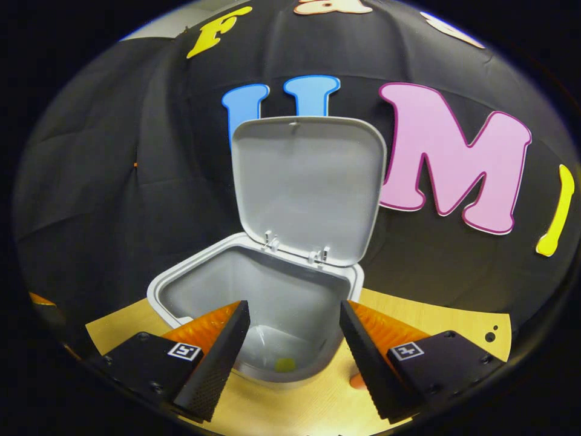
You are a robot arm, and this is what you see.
Looking at this photo, what's the depth of pixel column 210, row 120? [mm] Answer: roughly 487 mm
does pixel column 399, row 297 sit further than 1100 mm away from the lens Answer: nope
For this image, determine the depth of pixel column 149, row 318. [mm] Answer: roughly 377 mm
depth from camera for pixel column 207, row 235
[mm] Answer: roughly 750 mm
